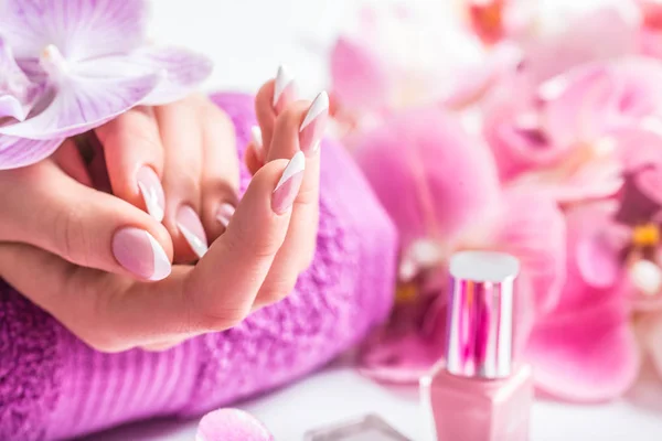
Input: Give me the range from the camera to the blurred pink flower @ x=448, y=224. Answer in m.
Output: Its depth is about 0.394 m.
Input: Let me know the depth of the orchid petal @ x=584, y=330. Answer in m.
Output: About 0.389 m from the camera.
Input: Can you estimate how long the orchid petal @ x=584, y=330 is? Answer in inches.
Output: About 2.3 in, I think.
